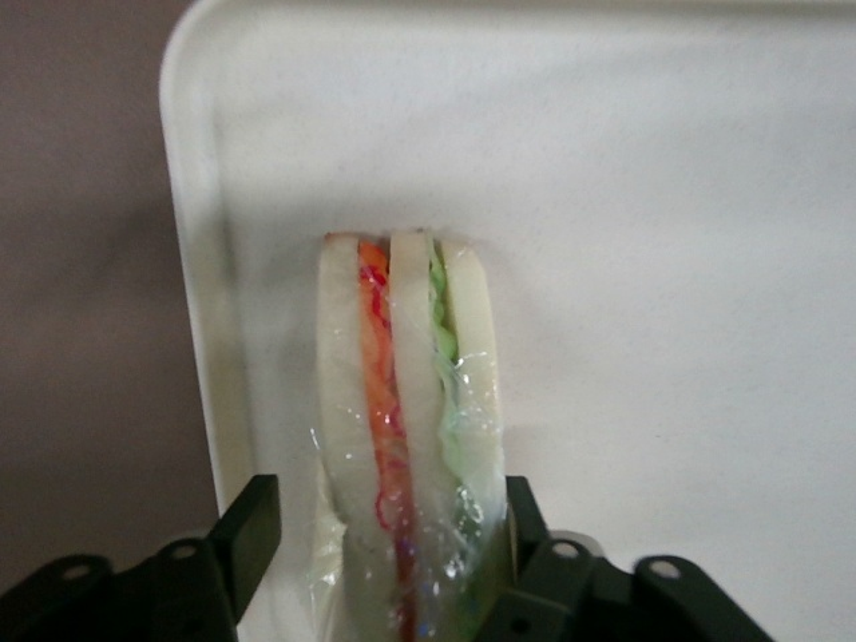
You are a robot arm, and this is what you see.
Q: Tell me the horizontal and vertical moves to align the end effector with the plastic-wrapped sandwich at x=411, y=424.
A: 0.007 m to the right, 0.034 m up
